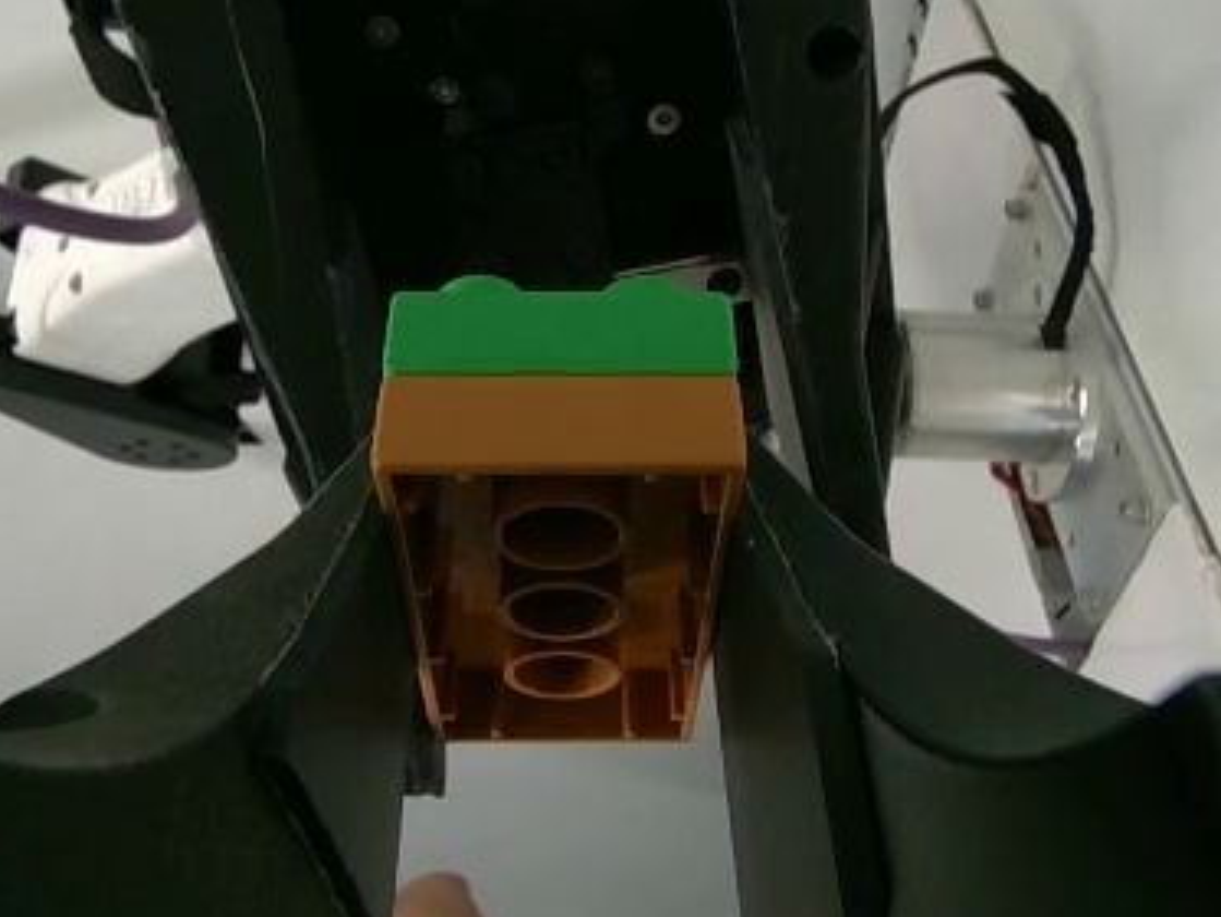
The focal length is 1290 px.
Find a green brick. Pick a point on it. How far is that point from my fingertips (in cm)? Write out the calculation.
Where the fingertips would meet: at (566, 455), depth ≈ 14.9 cm
Green brick: at (476, 325), depth ≈ 11.7 cm
Forward = object depth - fingertip depth = 11.7 - 14.9 = -3.2 cm
Right of the fingertips ≈ -0.8 cm
Down from the fingertips ≈ -1.6 cm
Straight-line distance = √(forward² + right² + down²) = √((-3.2)² + (-0.8)² + (-1.6)²) = 3.7 cm
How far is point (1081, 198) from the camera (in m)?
0.54
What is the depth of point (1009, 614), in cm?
62.0
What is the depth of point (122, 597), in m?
1.22
